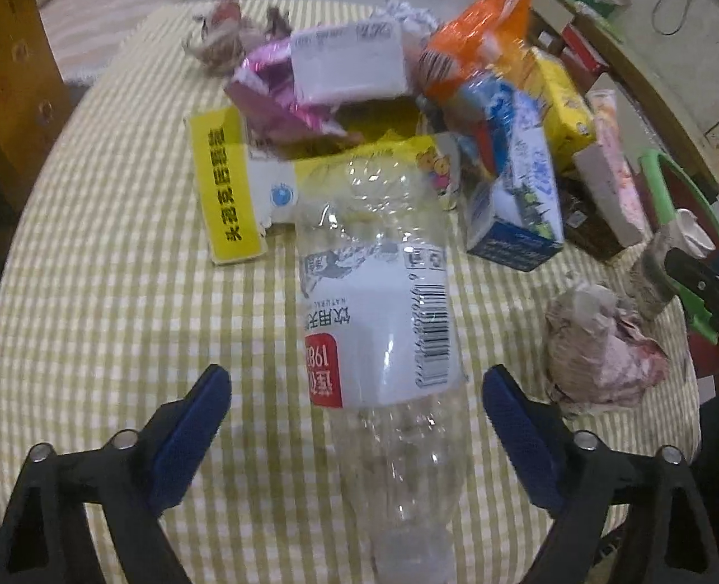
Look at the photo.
Checking: how far is the surface at [644, 242] from the surface at [313, 427]?
[1] 33.0 cm
[2] 20.1 cm
[3] 54.1 cm
[4] 12.2 cm
1
Checking: how far is the surface at [413, 410] from the surface at [411, 180]?
[1] 15.1 cm
[2] 26.7 cm
[3] 47.3 cm
[4] 8.5 cm
4
Checking: how far is the surface at [424, 289] from the surface at [103, 322]?
[1] 15.0 cm
[2] 31.6 cm
1
